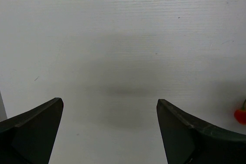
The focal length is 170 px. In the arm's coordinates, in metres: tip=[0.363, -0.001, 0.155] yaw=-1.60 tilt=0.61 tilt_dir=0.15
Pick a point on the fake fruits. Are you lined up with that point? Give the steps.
Fake fruits: at (245, 113)
Where the gripper would land if lowered vertically: (123, 68)
Error right in the picture ≈ 0.194 m
Error up in the picture ≈ -0.063 m
Picture right, in the arm's axes = (cos(yaw), sin(yaw)) = (cos(-1.60), sin(-1.60)) = (-0.029, -1.000)
Picture up, in the arm's axes = (-sin(yaw), cos(yaw)) = (1.000, -0.029)
Move = error right × picture right + error up × picture up = 0.194 × (-0.029, -1.000) + (-0.063) × (1.000, -0.029) = (-0.069, -0.192) m
New position = tip + move = (0.363, -0.001) + (-0.069, -0.192) = (0.294, -0.193) m
Distance to move = √((-0.069)² + (-0.192)²) = 0.204 m
Lined up (within 0.02 m)? 0.204 ≥ 0.02, so no
